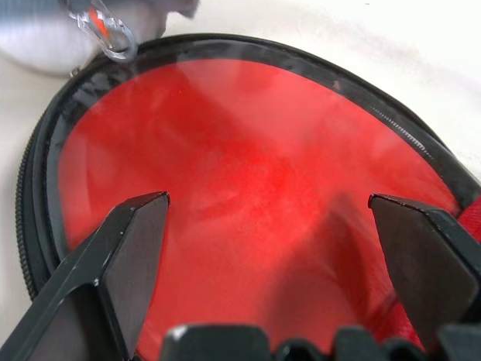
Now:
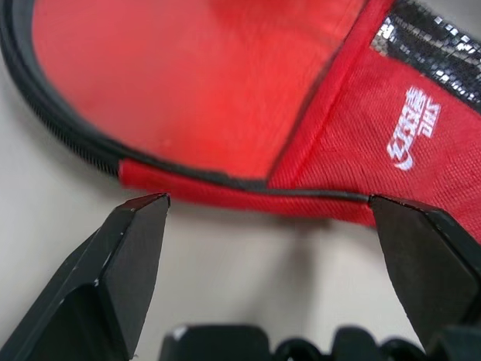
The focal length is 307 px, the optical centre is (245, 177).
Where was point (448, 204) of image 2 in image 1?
out of view
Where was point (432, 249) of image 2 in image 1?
on the gripper
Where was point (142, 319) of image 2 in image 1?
on the gripper
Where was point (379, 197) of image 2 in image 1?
on the gripper
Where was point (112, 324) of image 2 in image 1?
on the gripper
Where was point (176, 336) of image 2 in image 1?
on the gripper
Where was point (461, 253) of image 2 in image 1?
on the gripper
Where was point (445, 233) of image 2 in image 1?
on the gripper
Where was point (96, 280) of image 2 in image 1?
on the gripper
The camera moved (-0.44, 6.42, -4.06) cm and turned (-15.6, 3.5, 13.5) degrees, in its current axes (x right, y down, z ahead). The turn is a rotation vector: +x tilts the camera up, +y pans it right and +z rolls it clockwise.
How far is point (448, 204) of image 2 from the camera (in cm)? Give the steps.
Match in image 1: out of view, so can't triangulate
Depth by eye ~ 11.3 cm
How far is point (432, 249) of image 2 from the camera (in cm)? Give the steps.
Match in image 1: it moves with the camera, so can't triangulate
Depth by eye ~ 7.2 cm
